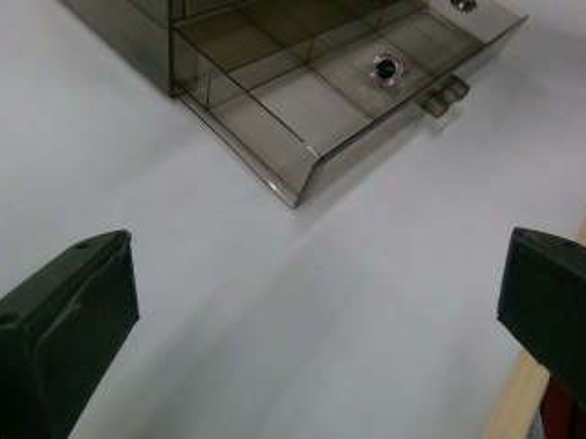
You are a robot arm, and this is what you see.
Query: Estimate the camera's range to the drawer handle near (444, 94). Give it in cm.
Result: 21.2 cm
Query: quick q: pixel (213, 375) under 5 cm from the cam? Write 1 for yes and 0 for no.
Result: 0
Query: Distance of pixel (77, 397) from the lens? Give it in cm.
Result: 6.6 cm
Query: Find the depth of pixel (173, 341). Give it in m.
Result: 0.126 m
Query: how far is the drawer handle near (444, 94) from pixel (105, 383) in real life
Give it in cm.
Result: 20.2 cm
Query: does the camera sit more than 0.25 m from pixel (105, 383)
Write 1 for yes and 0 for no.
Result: 0
